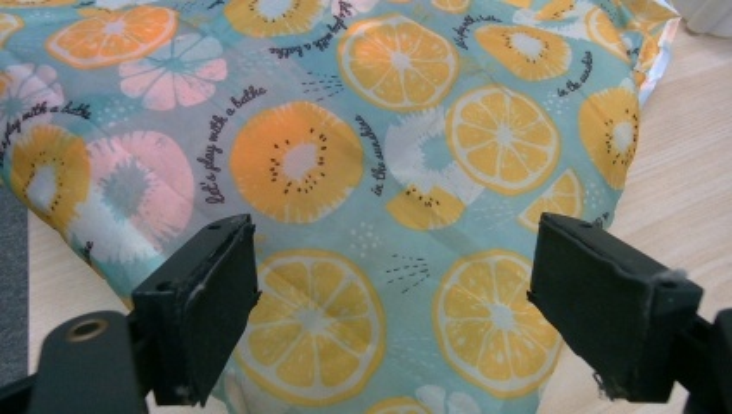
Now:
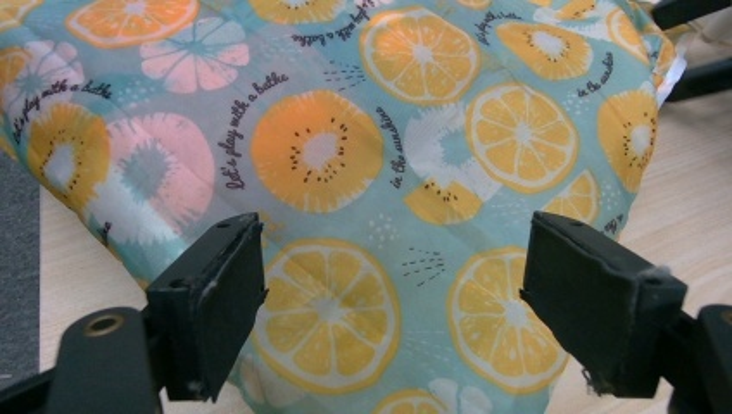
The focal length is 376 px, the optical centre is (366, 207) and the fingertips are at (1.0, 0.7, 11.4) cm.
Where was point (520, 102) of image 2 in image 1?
[500, 104]
